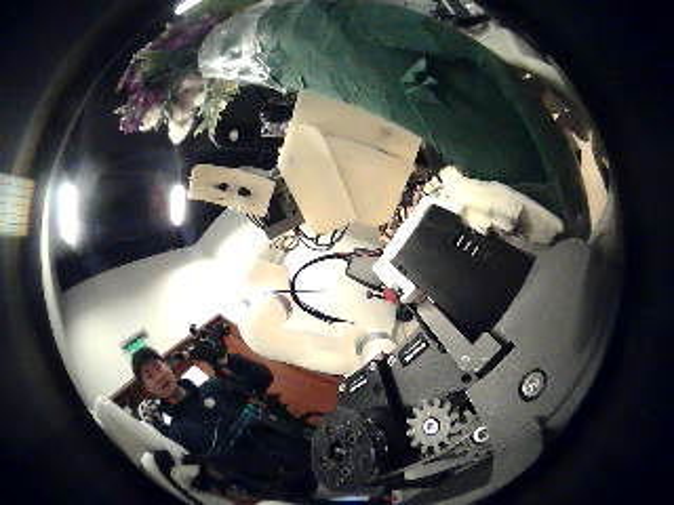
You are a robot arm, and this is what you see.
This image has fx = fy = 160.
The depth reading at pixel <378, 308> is 219 cm.
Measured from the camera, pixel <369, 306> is 220 cm away.
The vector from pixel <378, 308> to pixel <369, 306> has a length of 13 cm.
